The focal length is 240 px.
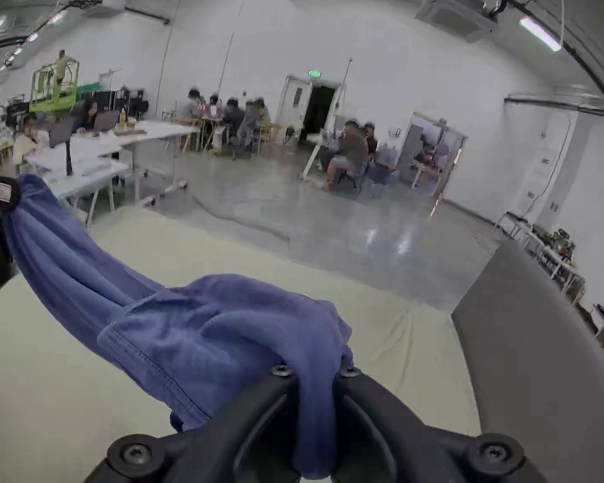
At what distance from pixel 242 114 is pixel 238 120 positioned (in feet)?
0.49

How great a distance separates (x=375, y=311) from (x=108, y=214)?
4.994ft

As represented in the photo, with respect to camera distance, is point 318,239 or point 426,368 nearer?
point 426,368

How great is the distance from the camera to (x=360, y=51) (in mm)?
4934

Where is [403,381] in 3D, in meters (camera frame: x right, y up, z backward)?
(0.344, -0.480, -0.686)

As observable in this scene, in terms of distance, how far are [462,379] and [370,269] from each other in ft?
4.98

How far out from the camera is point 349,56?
5065 mm

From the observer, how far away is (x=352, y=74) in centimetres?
530.2

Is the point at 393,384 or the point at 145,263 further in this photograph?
the point at 145,263

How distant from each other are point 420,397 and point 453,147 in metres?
6.96

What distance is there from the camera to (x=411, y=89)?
16.794 feet

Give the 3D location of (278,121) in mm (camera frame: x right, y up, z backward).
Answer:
(-703, 3405, -6314)

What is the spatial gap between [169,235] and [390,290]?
1764mm

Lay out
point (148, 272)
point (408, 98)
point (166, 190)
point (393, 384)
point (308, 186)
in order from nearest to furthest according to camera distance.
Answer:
point (393, 384)
point (148, 272)
point (166, 190)
point (308, 186)
point (408, 98)

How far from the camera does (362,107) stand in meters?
5.66

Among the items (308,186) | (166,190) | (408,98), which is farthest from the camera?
(408,98)

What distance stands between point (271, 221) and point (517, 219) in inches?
211.16

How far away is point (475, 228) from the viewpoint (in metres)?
5.00

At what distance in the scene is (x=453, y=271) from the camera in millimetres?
2674

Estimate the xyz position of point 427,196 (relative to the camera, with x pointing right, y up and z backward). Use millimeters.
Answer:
(3483, 1293, -6083)

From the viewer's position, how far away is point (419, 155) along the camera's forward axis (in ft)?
19.58

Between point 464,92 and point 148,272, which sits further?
point 464,92

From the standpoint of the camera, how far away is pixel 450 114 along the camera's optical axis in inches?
201.03
